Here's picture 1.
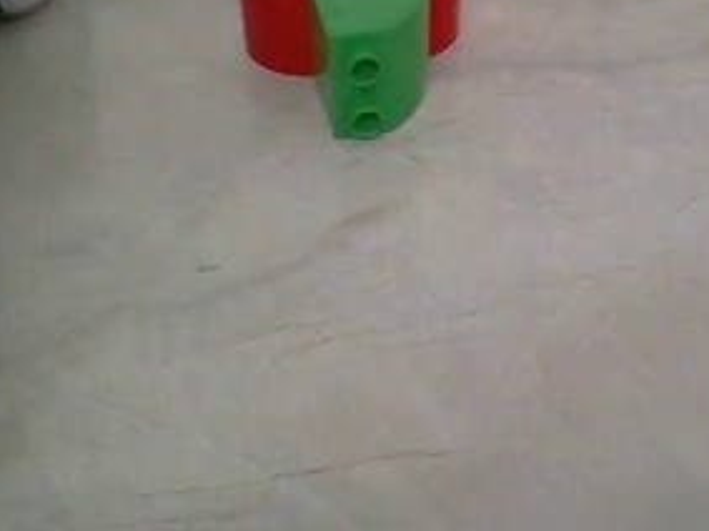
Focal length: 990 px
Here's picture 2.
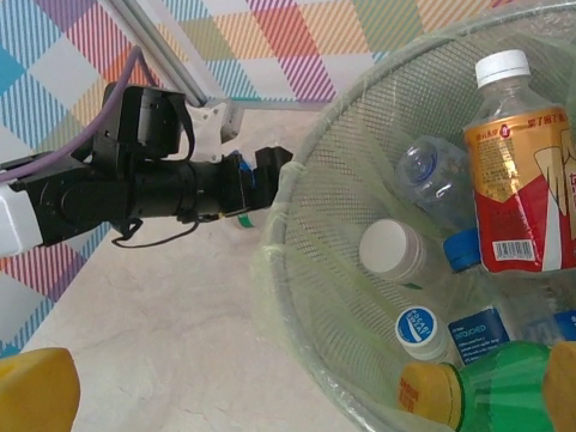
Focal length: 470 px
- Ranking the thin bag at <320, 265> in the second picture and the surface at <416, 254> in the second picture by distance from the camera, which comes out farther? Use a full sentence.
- As for the thin bag at <320, 265> in the second picture and the surface at <416, 254> in the second picture, the farther away is the surface at <416, 254> in the second picture.
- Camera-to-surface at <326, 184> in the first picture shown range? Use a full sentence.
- The surface at <326, 184> in the first picture shown has a depth from the camera of 244 mm.
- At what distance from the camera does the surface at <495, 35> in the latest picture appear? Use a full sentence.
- The camera is separated from the surface at <495, 35> in the latest picture by 278 mm.
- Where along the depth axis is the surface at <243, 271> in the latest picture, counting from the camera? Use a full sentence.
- Along the camera's viewing axis, the surface at <243, 271> in the latest picture is 631 mm out.
